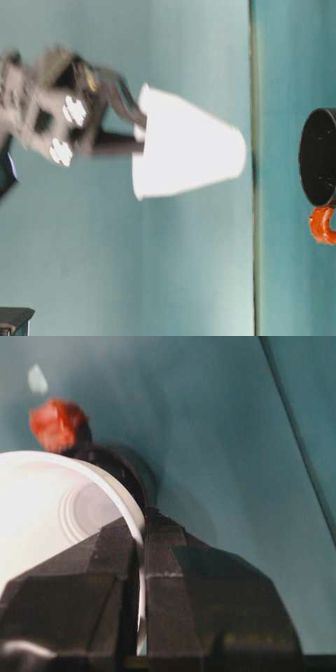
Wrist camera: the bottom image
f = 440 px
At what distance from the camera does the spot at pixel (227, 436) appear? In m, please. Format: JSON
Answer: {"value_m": 0.308}
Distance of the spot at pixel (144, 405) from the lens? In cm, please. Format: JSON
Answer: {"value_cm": 31.0}
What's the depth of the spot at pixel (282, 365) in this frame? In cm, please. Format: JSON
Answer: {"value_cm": 29.8}
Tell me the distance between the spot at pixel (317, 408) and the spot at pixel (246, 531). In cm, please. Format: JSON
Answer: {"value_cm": 9.8}
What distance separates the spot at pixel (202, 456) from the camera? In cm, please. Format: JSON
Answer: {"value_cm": 31.2}
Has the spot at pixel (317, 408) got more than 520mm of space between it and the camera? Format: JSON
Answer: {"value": false}
